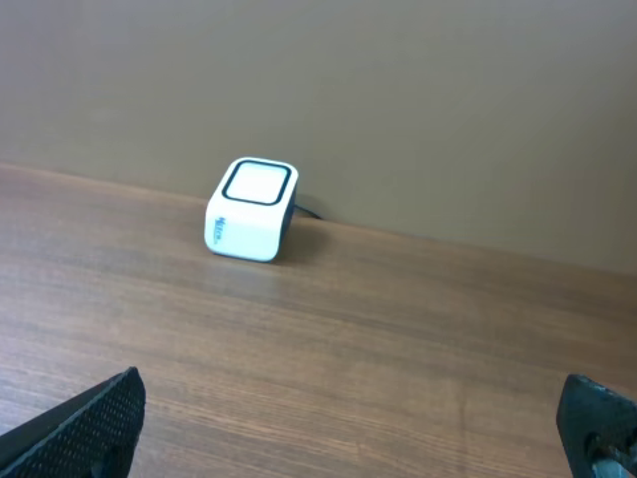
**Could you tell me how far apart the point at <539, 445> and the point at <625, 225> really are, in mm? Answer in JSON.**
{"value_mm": 401}

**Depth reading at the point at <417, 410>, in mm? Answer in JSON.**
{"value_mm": 334}

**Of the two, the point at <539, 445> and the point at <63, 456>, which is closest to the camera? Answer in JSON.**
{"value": "point at <63, 456>"}

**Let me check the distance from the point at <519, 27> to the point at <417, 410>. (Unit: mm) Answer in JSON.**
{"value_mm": 450}

